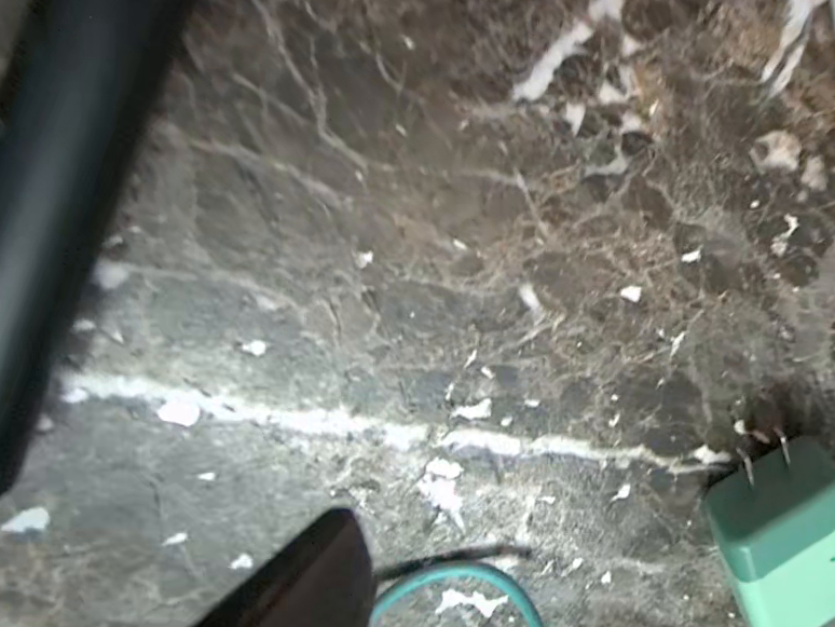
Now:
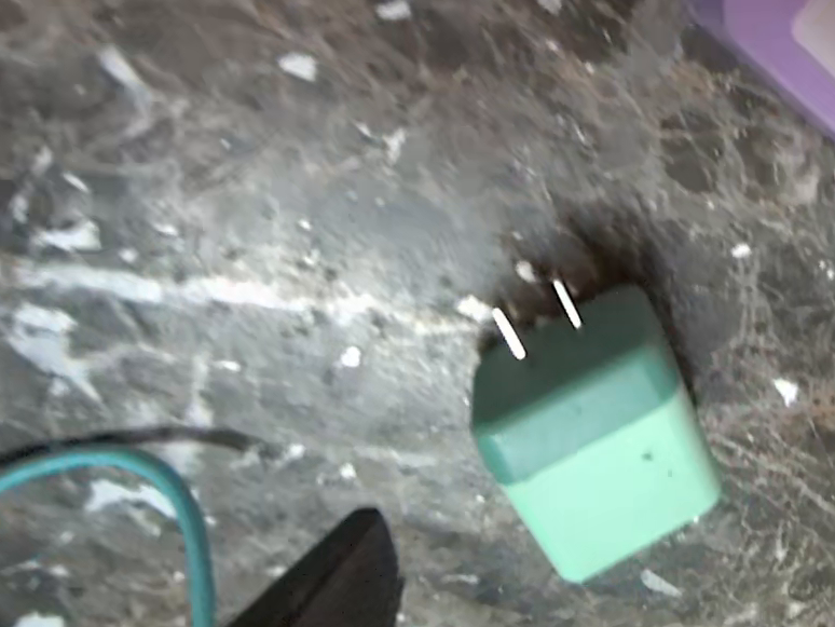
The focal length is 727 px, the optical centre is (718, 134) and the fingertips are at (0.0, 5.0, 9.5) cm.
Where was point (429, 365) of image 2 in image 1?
[671, 496]
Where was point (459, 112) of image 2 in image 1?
[717, 320]
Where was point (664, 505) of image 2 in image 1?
out of view
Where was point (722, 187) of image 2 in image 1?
out of view
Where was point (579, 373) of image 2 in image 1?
[802, 499]
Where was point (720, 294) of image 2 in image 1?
out of view
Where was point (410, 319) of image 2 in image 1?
[665, 463]
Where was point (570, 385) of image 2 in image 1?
[796, 507]
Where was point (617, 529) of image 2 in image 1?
[806, 616]
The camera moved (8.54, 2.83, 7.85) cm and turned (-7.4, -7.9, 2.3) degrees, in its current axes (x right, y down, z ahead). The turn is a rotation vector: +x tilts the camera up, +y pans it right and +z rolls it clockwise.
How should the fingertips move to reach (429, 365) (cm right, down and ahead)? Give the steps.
Same point in image 1: (671, 496)
Lens distortion: small
With the camera's turn undone = (671, 496) rotated by (7.4, 7.9, -2.3) degrees = (783, 385)
Disparity in x = 783 − 429 = 354 px
Pixels from centre = 783 − 718 = 65 px
Depth = (focal length × move right − pixels from centre × move ahead) ÷ disparity = (727 × 8.54 − 65 × 7.85) ÷ 354 = (6208.58 − 510.25) ÷ 354 = 5698.33 ÷ 354 = 16.1 cm
Right of the camera ≈ -6.4 cm
Down from the camera ≈ 4.8 cm
From the fingertips = (right, down, depth) − fingertips = (-6.4, 4.8, 16.1) − (0.0, 5.0, 9.5) = (-6.4, -0.2, 6.6) cm
Between the fingers? no
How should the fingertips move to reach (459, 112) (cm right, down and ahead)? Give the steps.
Same point in image 1: (717, 320)
Lens distortion: small
With the camera's turn undone = (717, 320) rotated by (7.4, 7.9, -2.3) degrees = (822, 222)
Disparity in x = 822 − 459 = 363 px
Pixels from centre = 822 − 718 = 104 px
Depth = (focal length × move right − pixels from centre × move ahead) ÷ disparity = (727 × 8.54 − 104 × 7.85) ÷ 363 = (6208.58 − 816.4) ÷ 363 = 5392.18 ÷ 363 = 14.9 cm
Right of the camera = (x − centre x) × depth ÷ focal length = (459 − 718) × 14.9 ÷ 727 = -5.3 cm
Down from the camera = (y − centre y) × depth ÷ focal length = (112 − 134) × 14.9 ÷ 727 = -0.5 cm
From the fingertips = (right, down, depth) − fingertips = (-5.3, -0.5, 14.9) − (0.0, 5.0, 9.5) = (-5.3, -5.5, 5.4) cm
Between the fingers? no
